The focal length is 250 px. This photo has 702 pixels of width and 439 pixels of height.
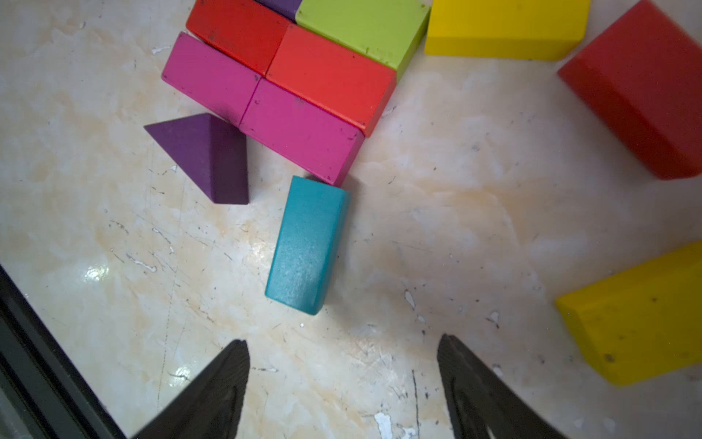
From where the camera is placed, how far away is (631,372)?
0.10 m

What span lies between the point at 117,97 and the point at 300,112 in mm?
146

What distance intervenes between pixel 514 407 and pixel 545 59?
133 millimetres

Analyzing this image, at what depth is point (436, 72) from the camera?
126mm

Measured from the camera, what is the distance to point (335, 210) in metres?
0.12

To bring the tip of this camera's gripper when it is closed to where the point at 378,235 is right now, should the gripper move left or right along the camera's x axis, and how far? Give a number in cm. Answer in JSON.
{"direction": "right", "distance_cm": 1.9}

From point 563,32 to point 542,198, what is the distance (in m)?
0.06

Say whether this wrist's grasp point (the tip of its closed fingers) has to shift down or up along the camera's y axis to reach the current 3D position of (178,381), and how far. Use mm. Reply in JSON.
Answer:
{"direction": "down", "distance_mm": 52}

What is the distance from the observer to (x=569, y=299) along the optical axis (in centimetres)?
10.8

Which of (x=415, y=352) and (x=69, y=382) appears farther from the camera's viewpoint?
(x=69, y=382)

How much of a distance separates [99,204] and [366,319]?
0.653 ft

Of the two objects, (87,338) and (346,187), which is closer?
(346,187)

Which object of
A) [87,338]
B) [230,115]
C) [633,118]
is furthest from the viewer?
[87,338]

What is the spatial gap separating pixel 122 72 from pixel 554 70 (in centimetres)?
25.9

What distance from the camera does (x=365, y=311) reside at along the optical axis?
0.435 ft

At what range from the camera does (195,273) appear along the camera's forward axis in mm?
156

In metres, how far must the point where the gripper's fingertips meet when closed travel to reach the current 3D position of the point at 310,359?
0.06

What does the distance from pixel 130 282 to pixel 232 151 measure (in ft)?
0.39

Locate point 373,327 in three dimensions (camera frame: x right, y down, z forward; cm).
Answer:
(1.7, 5.8, 13.1)

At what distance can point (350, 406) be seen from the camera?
0.13m

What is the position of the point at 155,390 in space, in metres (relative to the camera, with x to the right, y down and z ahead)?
(-0.122, 0.110, 0.162)

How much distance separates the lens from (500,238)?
119 mm

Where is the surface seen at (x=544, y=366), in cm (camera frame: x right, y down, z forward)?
(9.4, 6.7, 11.4)

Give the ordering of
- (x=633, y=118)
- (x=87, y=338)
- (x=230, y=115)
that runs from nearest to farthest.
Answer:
(x=633, y=118), (x=230, y=115), (x=87, y=338)

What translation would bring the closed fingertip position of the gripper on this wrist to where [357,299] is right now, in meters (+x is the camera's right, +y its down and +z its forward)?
(0.008, -0.006, 0.038)

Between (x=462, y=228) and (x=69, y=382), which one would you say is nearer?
(x=462, y=228)

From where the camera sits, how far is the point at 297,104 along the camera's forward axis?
0.13 metres
